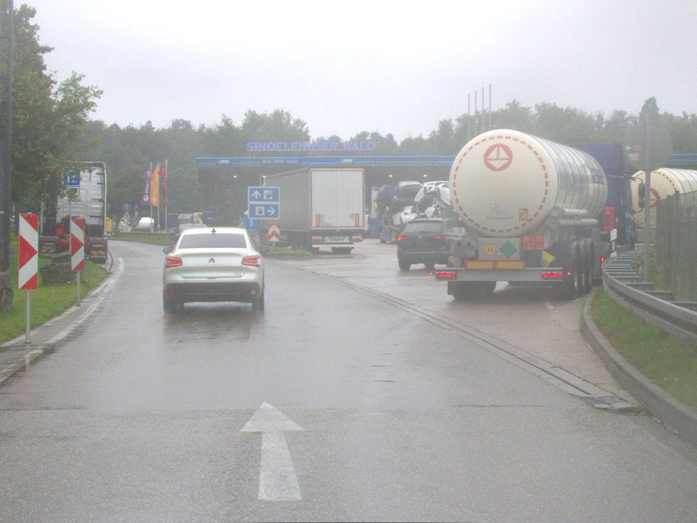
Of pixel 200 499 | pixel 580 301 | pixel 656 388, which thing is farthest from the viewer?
pixel 580 301

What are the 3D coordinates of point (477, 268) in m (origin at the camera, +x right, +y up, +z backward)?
(2.40, -0.12, -27.90)

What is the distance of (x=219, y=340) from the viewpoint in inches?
985

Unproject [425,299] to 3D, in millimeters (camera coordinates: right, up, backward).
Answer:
(1462, -719, -28398)

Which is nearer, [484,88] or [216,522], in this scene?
[216,522]

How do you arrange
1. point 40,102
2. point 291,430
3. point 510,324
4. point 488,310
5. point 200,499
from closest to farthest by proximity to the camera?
point 200,499 → point 291,430 → point 510,324 → point 488,310 → point 40,102

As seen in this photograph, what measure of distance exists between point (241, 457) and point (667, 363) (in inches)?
226

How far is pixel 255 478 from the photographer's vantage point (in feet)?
30.0

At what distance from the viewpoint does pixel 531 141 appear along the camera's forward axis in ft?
91.6

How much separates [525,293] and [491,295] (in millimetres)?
641

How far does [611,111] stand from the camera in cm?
2781

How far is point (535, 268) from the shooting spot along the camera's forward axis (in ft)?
91.1

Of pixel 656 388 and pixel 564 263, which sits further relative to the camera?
pixel 564 263

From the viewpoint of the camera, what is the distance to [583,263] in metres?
29.0

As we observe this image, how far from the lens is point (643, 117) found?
2768cm

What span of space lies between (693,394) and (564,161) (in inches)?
630

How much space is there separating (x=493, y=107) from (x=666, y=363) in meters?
14.1

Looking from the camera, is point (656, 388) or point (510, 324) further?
point (510, 324)

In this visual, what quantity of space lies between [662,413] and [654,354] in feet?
10.6

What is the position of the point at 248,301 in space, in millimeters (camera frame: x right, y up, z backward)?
(-1693, -670, -25217)

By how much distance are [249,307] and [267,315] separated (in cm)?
35

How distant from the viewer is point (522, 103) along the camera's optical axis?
28128mm

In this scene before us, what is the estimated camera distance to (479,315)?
24948 millimetres
